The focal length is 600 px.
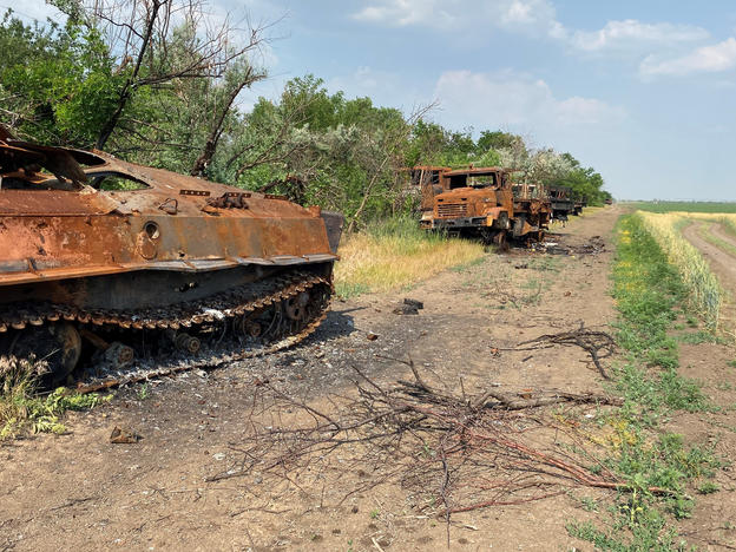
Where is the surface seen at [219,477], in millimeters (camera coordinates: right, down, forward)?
(-976, 1325, 3941)

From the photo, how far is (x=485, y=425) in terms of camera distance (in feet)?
15.4

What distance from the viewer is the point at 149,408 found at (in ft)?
16.9

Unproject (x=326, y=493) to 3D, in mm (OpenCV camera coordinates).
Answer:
(-262, 1361, 3755)

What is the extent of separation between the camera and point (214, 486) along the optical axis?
151 inches

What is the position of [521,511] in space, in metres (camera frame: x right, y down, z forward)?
(0.90, 1.37, 3.53)

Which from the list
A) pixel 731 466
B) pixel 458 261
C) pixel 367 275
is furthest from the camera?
pixel 458 261

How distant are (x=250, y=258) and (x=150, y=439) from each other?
2.60 m

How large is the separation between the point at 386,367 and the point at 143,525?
147 inches

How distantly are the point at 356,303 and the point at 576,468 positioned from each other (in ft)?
22.3

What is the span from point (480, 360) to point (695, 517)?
377 cm

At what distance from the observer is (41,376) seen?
4936 millimetres

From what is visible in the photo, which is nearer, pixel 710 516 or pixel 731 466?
pixel 710 516

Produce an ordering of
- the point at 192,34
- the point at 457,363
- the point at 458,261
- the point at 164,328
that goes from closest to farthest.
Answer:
the point at 164,328
the point at 457,363
the point at 192,34
the point at 458,261

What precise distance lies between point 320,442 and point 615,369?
142 inches

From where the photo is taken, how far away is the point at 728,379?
6.15 m

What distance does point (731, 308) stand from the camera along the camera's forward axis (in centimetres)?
1017

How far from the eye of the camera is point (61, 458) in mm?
4146

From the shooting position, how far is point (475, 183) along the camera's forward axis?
1874 centimetres

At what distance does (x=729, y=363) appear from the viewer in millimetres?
6583

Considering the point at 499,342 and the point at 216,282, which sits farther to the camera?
the point at 499,342

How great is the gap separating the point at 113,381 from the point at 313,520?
272 centimetres
